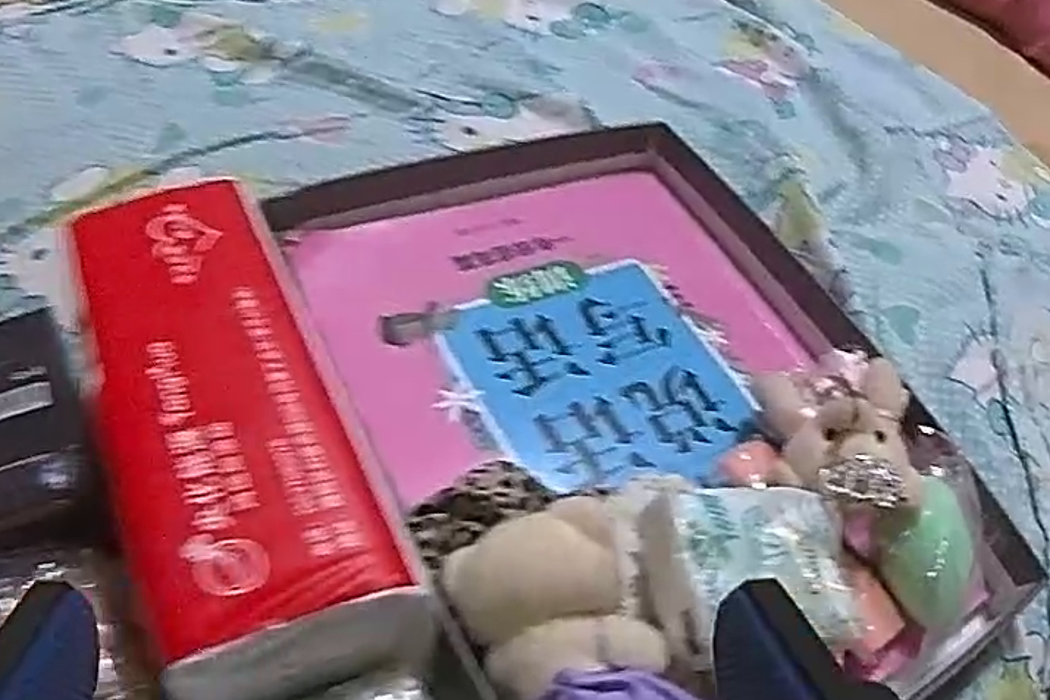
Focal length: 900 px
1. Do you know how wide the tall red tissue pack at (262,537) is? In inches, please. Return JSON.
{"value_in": 2.8}
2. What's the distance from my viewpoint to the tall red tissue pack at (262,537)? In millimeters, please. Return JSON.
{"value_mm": 230}
